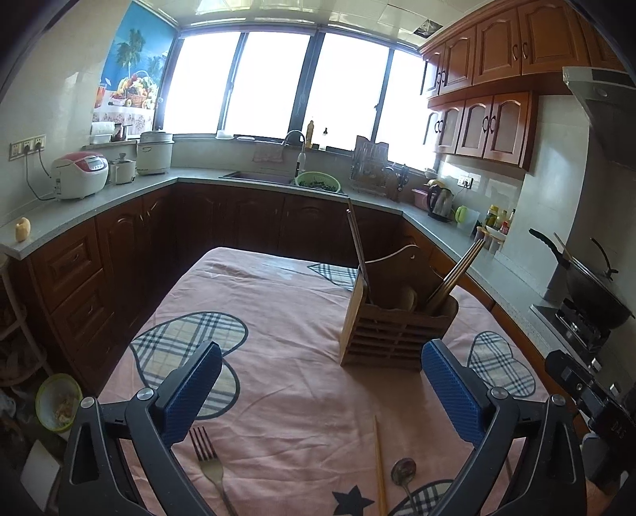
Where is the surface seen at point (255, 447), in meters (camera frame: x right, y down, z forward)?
(-0.073, 0.193, 0.210)

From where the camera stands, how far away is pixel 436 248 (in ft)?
3.382

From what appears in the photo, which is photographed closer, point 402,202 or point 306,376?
point 306,376

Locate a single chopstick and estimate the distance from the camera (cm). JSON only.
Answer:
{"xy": [380, 464], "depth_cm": 21.1}

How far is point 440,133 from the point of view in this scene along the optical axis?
4.712ft

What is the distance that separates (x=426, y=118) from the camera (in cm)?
164.6

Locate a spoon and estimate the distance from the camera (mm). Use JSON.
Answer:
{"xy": [404, 472], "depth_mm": 194}

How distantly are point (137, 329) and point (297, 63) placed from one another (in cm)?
232.6

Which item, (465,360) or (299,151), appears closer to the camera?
(465,360)

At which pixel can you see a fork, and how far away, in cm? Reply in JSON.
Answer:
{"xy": [209, 461], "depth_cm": 17.9}

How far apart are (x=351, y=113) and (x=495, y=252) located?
1.594m

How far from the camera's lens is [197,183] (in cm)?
127.8

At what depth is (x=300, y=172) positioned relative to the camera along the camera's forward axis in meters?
1.672

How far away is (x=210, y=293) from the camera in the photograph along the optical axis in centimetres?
44.3

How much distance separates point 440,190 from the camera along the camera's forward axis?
56.48 inches

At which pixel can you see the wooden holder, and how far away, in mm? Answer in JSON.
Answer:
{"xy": [394, 330], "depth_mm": 323}

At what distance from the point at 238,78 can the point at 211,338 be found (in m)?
2.253

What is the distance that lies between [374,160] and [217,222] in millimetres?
1172

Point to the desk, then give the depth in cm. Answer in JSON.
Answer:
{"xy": [286, 318], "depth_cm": 42.8}

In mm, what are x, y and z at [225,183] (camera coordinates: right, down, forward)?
(-565, -519, 1294)

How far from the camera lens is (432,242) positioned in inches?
42.05
